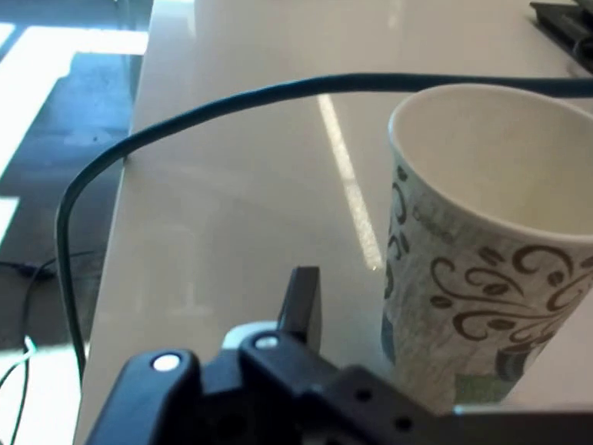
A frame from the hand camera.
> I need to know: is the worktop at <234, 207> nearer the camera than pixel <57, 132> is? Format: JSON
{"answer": true}
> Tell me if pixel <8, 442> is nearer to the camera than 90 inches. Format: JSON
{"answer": true}
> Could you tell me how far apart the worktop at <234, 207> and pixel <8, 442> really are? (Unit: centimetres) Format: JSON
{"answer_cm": 102.4}
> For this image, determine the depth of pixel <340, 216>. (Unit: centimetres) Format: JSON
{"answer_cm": 32.1}
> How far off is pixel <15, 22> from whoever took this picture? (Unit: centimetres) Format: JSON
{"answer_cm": 259.6}
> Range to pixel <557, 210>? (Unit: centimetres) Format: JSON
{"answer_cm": 19.3}
